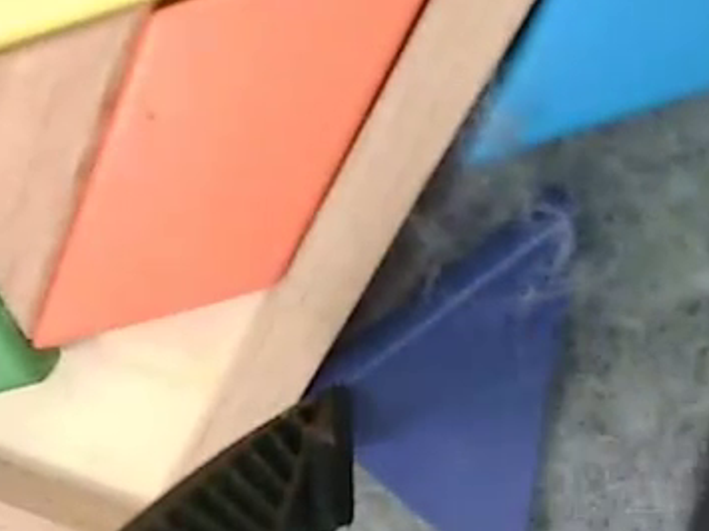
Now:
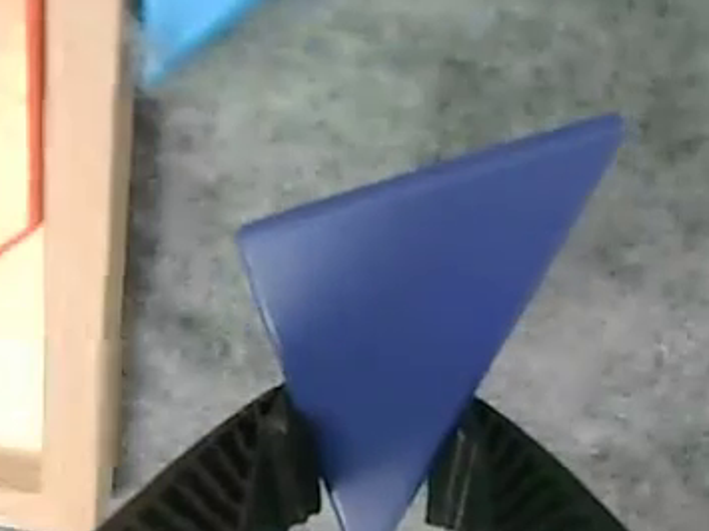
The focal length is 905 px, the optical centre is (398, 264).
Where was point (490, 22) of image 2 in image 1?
out of view
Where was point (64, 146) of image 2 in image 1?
[347, 206]
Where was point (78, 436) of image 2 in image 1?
hidden
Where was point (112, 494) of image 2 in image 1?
out of view
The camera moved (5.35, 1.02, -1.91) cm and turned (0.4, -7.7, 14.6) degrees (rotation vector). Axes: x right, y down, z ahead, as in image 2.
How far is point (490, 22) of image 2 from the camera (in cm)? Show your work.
Same point in image 1: out of view, so can't triangulate
Estimated depth: about 12.6 cm
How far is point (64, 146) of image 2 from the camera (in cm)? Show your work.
Same point in image 1: (347, 206)
Lens distortion: small
Without the rotation = (347, 206) rotated by (-0.4, 7.7, -14.6) degrees = (455, 212)
Shift in x = 455 - 64 = 391 px
Pixels from centre = 455 - 398 = 57 px
Depth = (focal length * move right - pixels from centre * move ahead) / shift = (905 * 5.35 - 57 * (-1.91)) / 391 = (4841.75 - (-108.87)) / 391 = 4950.62 / 391 = 12.7 cm
